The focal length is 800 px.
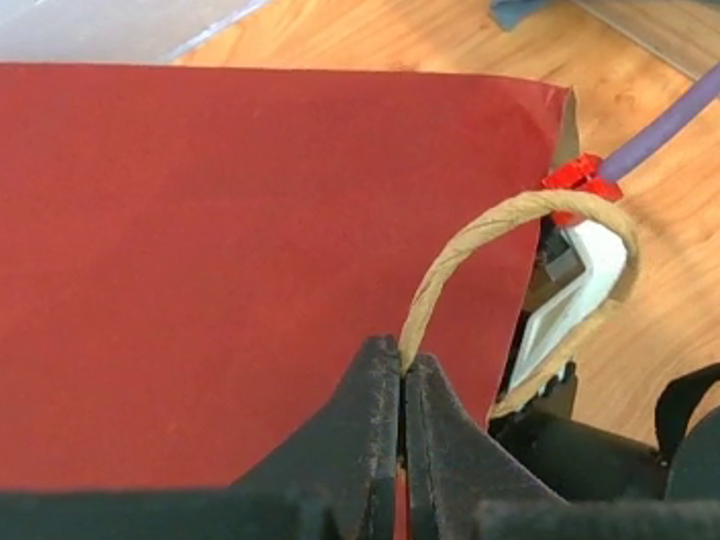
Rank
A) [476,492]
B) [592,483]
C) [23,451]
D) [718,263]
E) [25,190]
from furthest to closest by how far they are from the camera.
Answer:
[718,263] > [25,190] > [23,451] > [592,483] > [476,492]

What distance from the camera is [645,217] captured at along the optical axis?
420mm

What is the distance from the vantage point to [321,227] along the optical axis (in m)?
0.26

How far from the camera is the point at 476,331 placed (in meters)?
0.22

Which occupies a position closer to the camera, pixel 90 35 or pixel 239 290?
pixel 239 290

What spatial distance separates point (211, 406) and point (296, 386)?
0.03 meters

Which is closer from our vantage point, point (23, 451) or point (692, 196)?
point (23, 451)

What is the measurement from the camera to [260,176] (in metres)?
0.28

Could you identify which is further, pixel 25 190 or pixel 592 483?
pixel 25 190

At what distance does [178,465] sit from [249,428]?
24 mm

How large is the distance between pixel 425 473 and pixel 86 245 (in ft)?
0.75

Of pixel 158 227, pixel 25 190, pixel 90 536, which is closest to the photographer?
pixel 90 536

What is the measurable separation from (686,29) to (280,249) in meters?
0.29

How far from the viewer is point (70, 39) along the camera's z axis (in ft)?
1.34

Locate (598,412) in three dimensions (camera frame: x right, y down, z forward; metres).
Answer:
(0.116, 0.070, 0.382)

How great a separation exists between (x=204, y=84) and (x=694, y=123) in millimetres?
282

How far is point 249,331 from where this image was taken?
25.4 centimetres

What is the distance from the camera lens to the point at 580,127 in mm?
442

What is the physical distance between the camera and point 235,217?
10.84 inches

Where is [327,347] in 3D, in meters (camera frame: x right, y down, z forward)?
(-0.010, 0.023, 0.243)

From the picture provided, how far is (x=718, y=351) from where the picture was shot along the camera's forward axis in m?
0.39

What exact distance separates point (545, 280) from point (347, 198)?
72 mm

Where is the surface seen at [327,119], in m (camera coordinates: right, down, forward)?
(-0.011, -0.054, 0.285)
